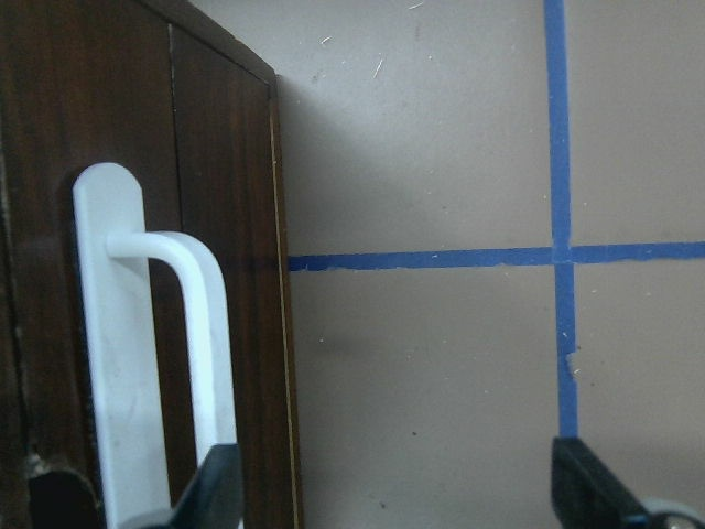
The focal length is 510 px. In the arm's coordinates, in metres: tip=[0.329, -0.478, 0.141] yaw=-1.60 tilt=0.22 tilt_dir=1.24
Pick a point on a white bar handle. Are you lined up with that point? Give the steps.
White bar handle: pixel (120, 365)
Spot straight below the gripper: (428, 354)
Gap right in the image ≈ -0.079 m
Gap up in the image ≈ 0.030 m (measured parallel to the ground, though from here the point appears below the landing spot)
Image right, in the arm's axes = (cos(yaw), sin(yaw)) = (cos(-1.60), sin(-1.60)) = (-0.029, -1.000)
Image up, in the arm's axes = (-sin(yaw), cos(yaw)) = (1.000, -0.029)
Move = gap right × image right + gap up × image up = -0.079 × (-0.029, -1.000) + 0.030 × (1.000, -0.029) = (0.032, 0.078) m
Goal = tip + move = (0.329, -0.478) + (0.032, 0.078) = (0.361, -0.400) m
Distance to move = √(0.032² + 0.078²) = 0.084 m
Lined up (within 0.02 m)? 0.084 ≥ 0.02, so no
